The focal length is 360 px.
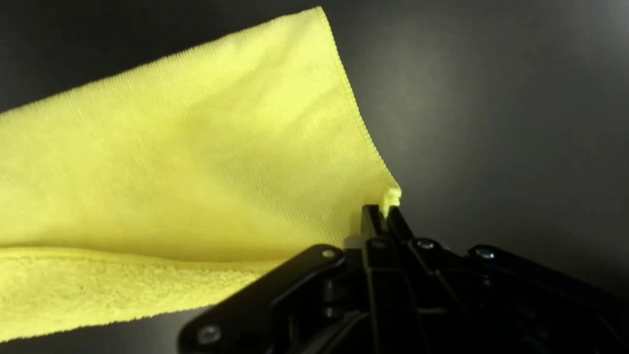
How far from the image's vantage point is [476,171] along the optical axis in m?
0.305

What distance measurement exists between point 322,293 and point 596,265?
0.394 meters

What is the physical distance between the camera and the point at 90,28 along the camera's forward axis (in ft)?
0.648

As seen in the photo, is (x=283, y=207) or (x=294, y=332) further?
(x=283, y=207)

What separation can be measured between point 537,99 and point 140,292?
1.034 feet

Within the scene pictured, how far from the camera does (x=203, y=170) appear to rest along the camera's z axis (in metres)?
0.193

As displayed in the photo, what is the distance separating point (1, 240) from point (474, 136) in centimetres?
31.3

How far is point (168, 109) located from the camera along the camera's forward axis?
0.192m

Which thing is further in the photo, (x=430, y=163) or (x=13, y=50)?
(x=430, y=163)

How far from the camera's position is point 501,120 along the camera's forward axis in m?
0.294

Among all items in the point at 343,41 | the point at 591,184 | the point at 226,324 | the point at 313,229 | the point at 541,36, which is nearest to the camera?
the point at 226,324

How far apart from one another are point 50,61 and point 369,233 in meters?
0.196

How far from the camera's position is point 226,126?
0.196 m

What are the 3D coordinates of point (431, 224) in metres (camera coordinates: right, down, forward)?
(0.099, 0.040, 0.312)

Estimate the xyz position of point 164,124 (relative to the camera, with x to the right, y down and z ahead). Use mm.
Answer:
(-81, -29, 193)

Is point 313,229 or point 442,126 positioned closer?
point 313,229

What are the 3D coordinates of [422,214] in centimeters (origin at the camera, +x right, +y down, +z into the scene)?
(9.0, 3.0, 30.6)

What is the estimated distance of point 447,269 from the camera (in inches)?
4.16

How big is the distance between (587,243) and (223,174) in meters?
0.372

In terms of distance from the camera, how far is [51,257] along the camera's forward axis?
0.177 meters

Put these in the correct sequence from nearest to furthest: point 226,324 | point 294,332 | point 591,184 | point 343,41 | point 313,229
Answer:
point 226,324 < point 294,332 < point 313,229 < point 343,41 < point 591,184

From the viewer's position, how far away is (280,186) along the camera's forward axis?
18.9 centimetres

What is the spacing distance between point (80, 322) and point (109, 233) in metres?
0.044
